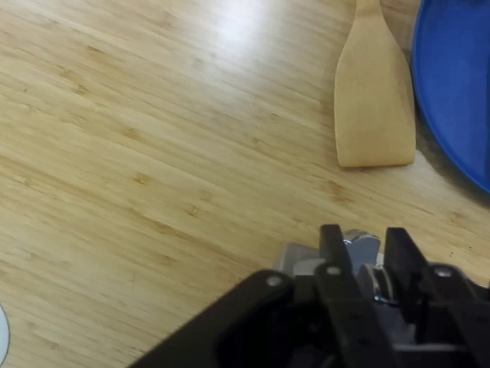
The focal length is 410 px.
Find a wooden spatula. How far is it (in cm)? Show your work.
Location: (375, 112)
Edge pixels: (334, 85), (410, 81)
Apparent size = sqrt((410 - 334)^2 + (85 - 81)^2) = 76 px
Real size: about 5.9 cm
Depth = focal length * real size / apparent size = 410 * 5.9 / 76 = 31.8 cm
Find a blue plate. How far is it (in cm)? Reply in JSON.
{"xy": [457, 112], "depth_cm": 32.6}
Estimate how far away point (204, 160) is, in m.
0.34
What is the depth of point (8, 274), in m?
0.34
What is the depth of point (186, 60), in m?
0.33
